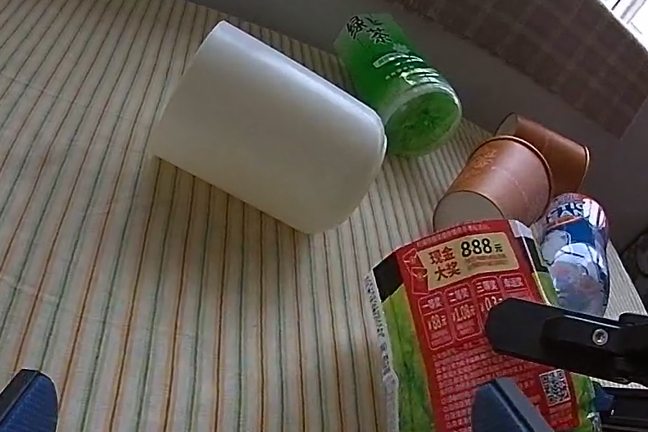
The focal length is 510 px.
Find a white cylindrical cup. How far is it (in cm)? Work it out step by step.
Location: (251, 122)
Opposite edges: (178, 82), (367, 187)
Size in pixels = √((367 − 178)² + (187 − 82)²) = 216 px
Real size ≈ 9.4 cm
Depth = focal length × real size / size in pixels = 510 × 9.4 / 216 = 22.2 cm
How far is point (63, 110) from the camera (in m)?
0.246
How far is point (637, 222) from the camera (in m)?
0.701
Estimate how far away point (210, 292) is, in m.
0.215
